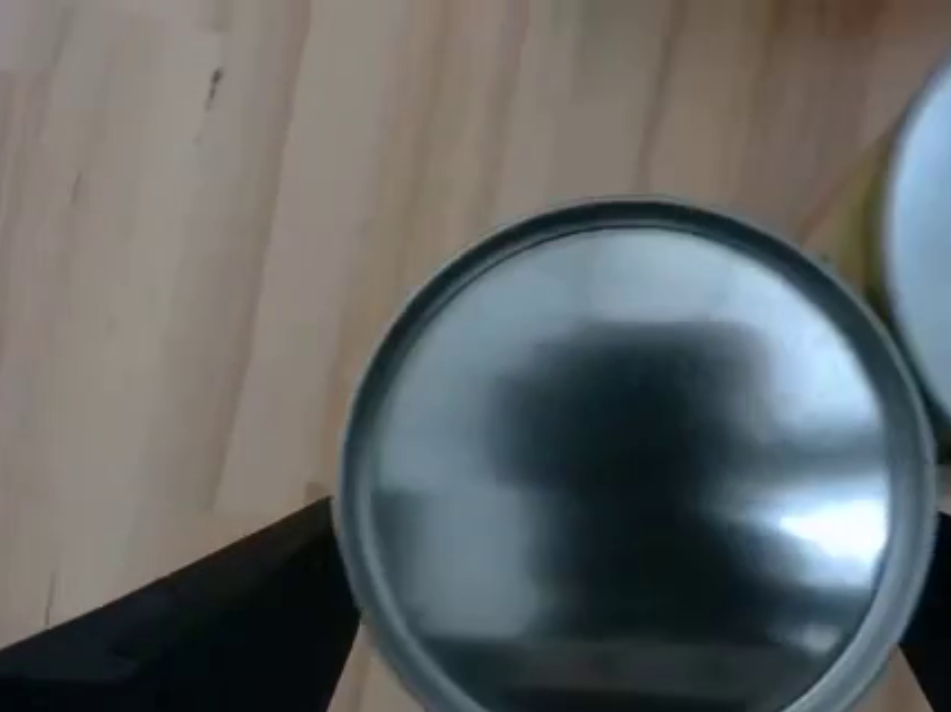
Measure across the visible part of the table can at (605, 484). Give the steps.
True size ~ 6.3 cm
Edge pixels: (366, 375), (908, 622)
Size in pixels = sqrt((908 - 366)**2 + (622 - 375)**2) = 596 px
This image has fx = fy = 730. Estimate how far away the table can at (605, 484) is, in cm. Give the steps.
Distance from the camera = focal length * true size / size in pixels = 730 * 6.3 / 596 = 7.7 cm
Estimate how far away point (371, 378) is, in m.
0.079
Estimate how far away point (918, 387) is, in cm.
7.9
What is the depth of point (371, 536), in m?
0.078
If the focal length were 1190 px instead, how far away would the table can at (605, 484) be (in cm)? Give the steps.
Distance from the camera = focal length * true size / size in pixels = 1190 * 6.3 / 596 = 12.6 cm
